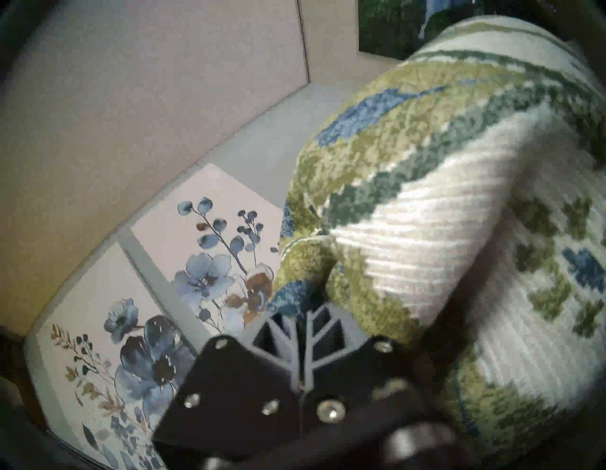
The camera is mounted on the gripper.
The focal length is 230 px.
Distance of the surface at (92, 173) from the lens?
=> 1039 millimetres
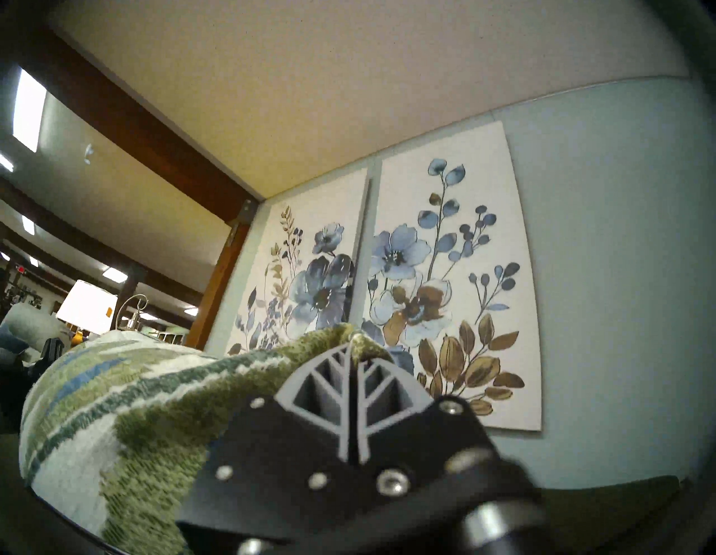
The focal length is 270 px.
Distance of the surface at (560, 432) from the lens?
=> 603 millimetres
